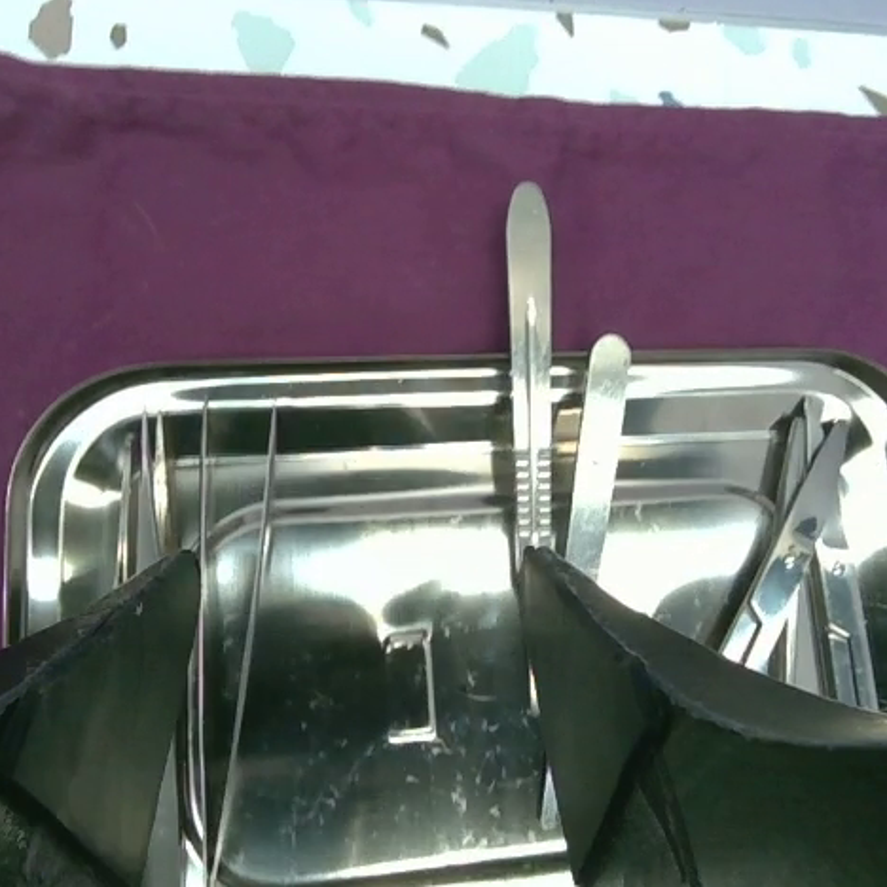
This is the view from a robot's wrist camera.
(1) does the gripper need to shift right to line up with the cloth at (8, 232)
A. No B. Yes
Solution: A.
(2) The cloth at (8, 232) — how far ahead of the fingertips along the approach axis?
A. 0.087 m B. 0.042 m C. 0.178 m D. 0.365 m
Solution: A.
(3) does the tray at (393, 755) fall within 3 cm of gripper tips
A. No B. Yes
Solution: A.
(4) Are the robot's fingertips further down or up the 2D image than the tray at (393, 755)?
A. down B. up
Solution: B.
